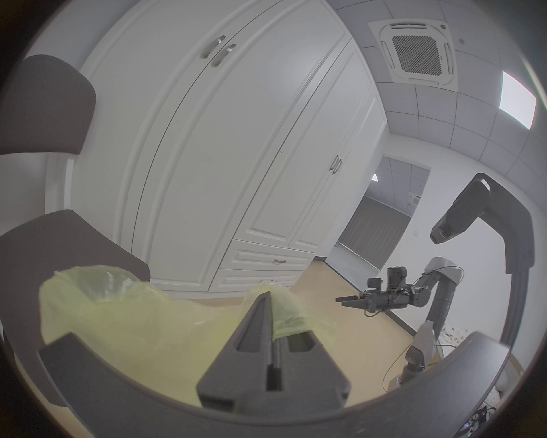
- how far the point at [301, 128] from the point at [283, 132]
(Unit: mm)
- 100 millimetres
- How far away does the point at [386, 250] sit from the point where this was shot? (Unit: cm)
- 511.4 centimetres
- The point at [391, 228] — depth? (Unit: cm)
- 510.7 centimetres
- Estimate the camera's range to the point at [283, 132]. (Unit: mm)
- 549 millimetres
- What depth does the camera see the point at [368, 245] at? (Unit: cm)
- 562.8 centimetres
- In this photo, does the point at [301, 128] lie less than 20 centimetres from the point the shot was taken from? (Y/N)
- N
